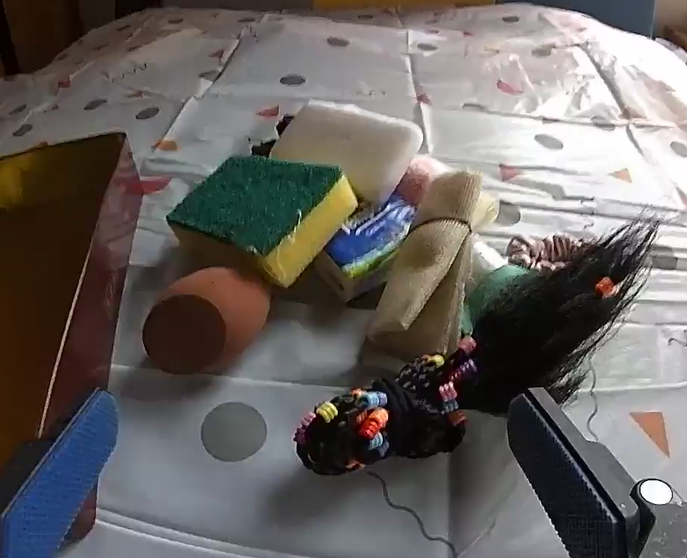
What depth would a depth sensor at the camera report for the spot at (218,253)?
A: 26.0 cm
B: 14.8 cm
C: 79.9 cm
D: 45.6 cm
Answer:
A
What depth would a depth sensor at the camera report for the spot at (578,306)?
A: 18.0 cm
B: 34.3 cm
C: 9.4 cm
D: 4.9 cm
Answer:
A
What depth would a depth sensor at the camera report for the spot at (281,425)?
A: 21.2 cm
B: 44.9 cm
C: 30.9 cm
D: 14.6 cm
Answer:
A
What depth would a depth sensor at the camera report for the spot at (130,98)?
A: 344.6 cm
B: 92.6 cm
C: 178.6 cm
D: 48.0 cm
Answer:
D
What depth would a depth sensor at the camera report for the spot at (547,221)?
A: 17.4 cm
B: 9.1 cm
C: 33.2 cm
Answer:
C
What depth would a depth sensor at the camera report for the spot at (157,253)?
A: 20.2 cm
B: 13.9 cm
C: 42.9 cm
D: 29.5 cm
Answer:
D
